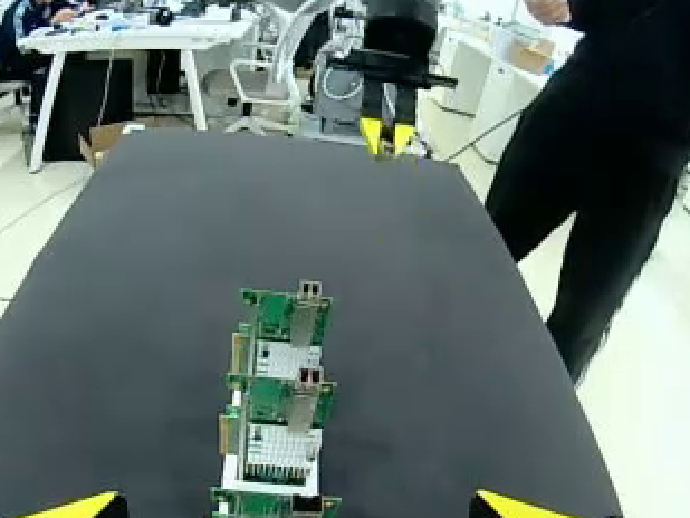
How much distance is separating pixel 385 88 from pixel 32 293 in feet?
1.52

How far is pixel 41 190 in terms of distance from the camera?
2.04 metres

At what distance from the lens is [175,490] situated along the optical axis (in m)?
0.33

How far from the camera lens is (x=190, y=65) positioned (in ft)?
7.27

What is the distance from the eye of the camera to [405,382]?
465 millimetres

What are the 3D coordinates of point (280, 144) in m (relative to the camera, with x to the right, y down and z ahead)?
(-0.120, -0.221, 0.878)

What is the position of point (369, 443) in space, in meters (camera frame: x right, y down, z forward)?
(0.023, 0.164, 0.400)

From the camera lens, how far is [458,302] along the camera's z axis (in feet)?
1.93

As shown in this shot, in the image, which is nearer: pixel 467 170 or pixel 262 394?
pixel 262 394

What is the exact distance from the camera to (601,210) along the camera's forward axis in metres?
0.98

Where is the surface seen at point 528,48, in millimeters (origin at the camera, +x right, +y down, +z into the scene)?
(1271, -1512, 2900)

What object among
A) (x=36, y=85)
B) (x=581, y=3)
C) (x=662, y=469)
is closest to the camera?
(x=581, y=3)

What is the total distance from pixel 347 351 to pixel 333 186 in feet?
1.17

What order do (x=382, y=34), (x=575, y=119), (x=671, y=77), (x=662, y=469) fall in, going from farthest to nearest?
1. (x=662, y=469)
2. (x=575, y=119)
3. (x=671, y=77)
4. (x=382, y=34)

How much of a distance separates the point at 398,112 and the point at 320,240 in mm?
238

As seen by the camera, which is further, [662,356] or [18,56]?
[18,56]

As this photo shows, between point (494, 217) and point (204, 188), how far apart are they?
0.79 m

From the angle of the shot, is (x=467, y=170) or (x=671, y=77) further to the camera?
(x=467, y=170)

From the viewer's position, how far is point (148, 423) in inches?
14.81

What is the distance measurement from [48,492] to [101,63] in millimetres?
2404

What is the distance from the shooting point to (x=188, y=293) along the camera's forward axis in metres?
0.52

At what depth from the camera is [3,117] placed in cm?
279.8

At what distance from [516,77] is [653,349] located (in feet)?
6.37
